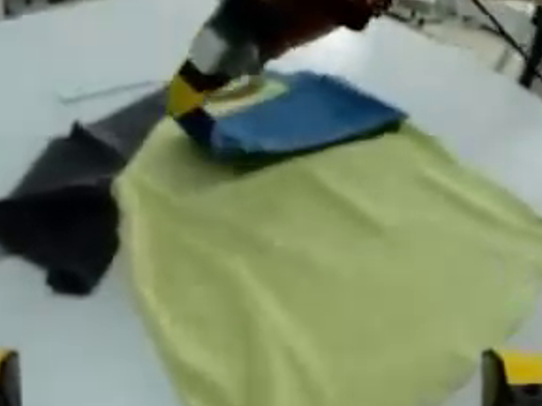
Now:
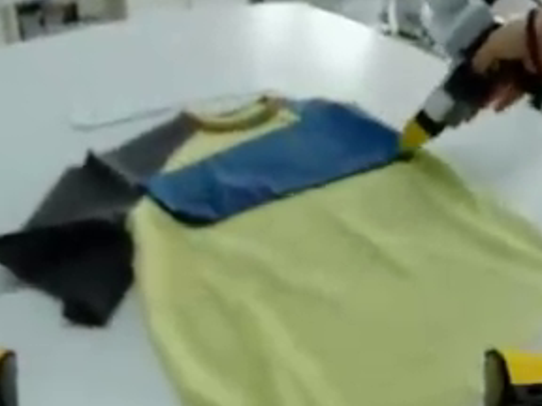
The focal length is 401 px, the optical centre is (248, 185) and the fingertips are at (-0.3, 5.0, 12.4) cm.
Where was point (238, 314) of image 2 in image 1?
[224, 281]
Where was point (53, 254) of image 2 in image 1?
[38, 223]
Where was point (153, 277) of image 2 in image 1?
[139, 244]
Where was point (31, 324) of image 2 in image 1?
[17, 293]
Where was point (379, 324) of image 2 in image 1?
[368, 292]
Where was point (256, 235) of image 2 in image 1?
[243, 203]
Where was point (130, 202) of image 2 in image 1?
[115, 169]
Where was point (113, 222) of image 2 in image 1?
[98, 189]
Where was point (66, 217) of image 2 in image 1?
[51, 185]
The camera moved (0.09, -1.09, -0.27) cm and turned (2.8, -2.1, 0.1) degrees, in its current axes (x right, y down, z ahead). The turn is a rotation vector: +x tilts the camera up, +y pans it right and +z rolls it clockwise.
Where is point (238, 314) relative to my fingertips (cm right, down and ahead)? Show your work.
Match in image 1: (224, 281)
Lens distortion: too large to triangulate
Depth by eye ≈ 26.0 cm
Right of the camera ≈ -0.7 cm
Down from the camera ≈ 8.7 cm
Offset = (right, down, depth) − fingertips = (-0.7, 8.7, 26.0) − (-0.3, 5.0, 12.4) = (-0.4, 3.7, 13.6) cm
Would closing now pinch that exact spot? no
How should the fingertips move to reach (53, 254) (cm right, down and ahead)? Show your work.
Match in image 1: (38, 223)
Lens distortion: too large to triangulate
Depth by eye ≈ 27.9 cm
Right of the camera ≈ -15.0 cm
Down from the camera ≈ 5.3 cm
Offset = (right, down, depth) − fingertips = (-15.0, 5.3, 27.9) − (-0.3, 5.0, 12.4) = (-14.7, 0.3, 15.5) cm
Would closing now pinch that exact spot? no
